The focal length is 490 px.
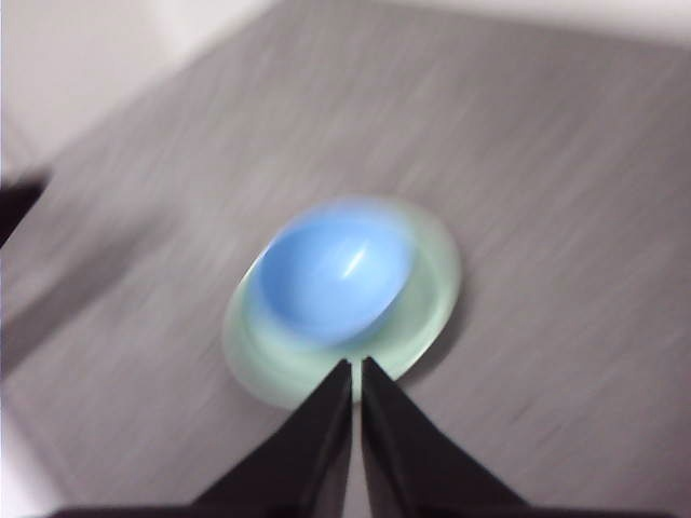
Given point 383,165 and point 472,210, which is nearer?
point 472,210

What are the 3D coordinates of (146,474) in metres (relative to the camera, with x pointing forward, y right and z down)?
(0.390, -0.166, 0.173)

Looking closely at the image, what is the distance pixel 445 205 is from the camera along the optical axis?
54.4 centimetres

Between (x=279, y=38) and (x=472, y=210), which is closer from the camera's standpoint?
(x=472, y=210)

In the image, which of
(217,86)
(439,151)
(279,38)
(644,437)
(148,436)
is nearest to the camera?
(644,437)

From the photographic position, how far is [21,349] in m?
0.50

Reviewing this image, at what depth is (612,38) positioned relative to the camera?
0.69 metres

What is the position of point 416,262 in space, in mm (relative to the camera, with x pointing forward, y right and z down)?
(459, 59, 5)

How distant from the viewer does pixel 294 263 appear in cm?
46.4

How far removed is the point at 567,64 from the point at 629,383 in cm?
48.2

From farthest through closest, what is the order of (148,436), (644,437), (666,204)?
(666,204) > (148,436) > (644,437)

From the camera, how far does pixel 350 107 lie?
0.71 meters

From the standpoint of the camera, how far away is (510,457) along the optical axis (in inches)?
13.77

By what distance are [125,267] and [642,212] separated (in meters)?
0.56

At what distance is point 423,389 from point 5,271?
20.74 inches

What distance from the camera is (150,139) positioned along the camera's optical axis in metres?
0.75

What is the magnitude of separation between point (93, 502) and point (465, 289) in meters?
0.36

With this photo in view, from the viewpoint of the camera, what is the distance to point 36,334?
20.28 inches

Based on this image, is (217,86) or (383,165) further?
(217,86)

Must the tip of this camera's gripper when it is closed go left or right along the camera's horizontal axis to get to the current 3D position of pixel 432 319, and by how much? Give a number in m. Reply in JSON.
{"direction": "right", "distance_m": 0.067}

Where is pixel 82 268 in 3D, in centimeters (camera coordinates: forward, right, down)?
(57.4, -31.8, 1.3)

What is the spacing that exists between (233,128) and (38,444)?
18.76 inches

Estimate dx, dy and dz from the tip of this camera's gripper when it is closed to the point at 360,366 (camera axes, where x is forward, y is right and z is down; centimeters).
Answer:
(29.4, 0.4, 6.4)

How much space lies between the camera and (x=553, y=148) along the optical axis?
0.58m

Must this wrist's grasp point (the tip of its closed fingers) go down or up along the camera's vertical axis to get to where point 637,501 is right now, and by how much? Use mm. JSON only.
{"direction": "down", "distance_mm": 130}

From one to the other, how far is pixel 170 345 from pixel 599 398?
0.38 meters

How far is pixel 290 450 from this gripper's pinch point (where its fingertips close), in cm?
4.5
